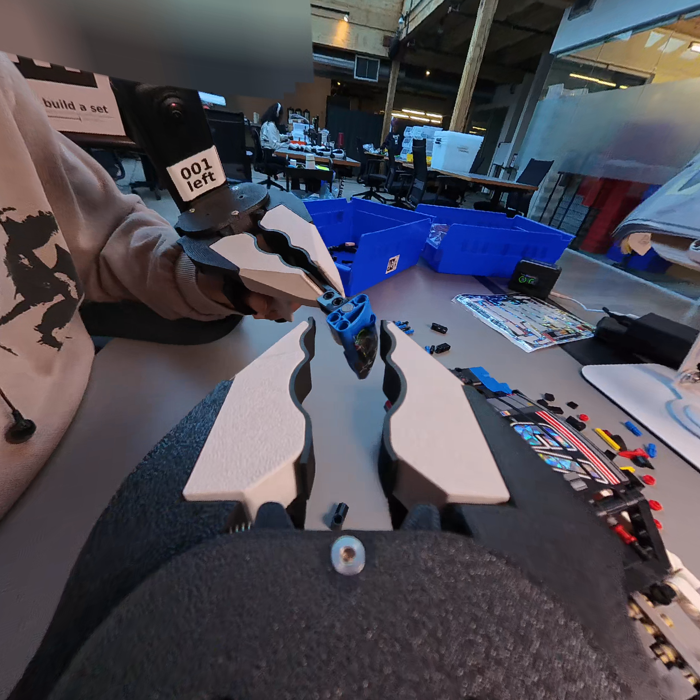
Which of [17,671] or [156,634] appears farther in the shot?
[17,671]

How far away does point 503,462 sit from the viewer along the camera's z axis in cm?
6.9

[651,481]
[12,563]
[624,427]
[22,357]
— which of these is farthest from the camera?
[624,427]

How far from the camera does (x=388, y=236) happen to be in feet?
1.566

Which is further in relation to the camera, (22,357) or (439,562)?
(22,357)

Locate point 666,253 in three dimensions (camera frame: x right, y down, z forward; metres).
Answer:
(0.349, -0.106, 0.324)

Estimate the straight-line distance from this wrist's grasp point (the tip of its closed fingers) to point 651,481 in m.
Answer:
0.295

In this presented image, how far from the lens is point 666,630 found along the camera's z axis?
138 millimetres

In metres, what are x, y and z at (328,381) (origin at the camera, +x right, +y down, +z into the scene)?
(-0.023, 0.033, 0.307)

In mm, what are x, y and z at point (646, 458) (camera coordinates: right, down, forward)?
(267, 98, 264)

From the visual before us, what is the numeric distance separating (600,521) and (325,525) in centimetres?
15.1

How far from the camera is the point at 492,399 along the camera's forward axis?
221 mm

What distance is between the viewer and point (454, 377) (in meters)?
0.096

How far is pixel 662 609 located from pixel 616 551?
0.243ft

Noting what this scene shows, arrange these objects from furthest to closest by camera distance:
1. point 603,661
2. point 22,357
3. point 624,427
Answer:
point 624,427 > point 22,357 > point 603,661

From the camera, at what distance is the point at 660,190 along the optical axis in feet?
1.143

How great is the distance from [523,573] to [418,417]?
0.127 ft

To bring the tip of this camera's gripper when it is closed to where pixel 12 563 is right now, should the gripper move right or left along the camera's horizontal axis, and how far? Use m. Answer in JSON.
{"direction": "left", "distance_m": 0.181}

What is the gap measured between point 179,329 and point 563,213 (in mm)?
6000

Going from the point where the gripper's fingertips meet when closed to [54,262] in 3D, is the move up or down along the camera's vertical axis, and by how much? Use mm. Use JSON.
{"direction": "up", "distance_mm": 59}

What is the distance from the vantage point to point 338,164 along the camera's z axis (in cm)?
267.0

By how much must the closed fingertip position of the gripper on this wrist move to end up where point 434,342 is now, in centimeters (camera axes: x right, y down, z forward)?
(11.4, 0.5, 24.3)

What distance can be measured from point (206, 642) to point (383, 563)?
0.089 ft

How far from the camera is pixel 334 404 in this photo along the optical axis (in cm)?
28.2

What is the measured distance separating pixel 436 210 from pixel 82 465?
2.613 feet

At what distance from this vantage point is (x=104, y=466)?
0.677 ft

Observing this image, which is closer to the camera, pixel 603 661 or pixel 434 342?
pixel 603 661
